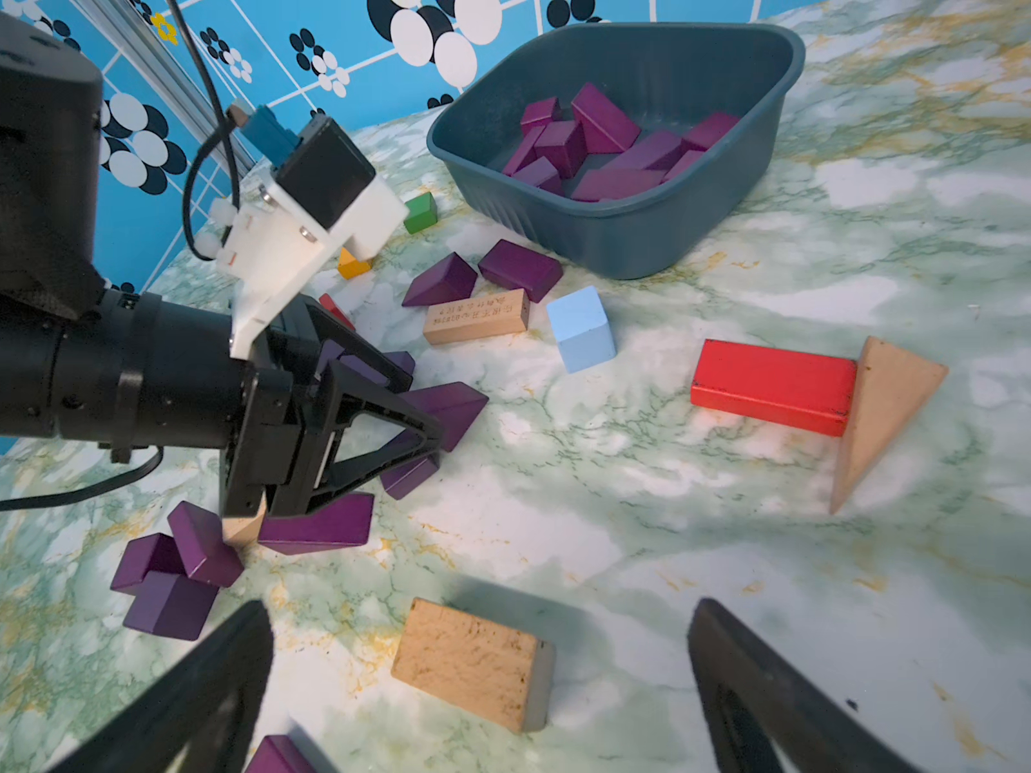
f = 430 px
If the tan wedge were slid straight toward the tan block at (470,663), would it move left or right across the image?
left
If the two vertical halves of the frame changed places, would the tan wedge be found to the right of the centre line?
no
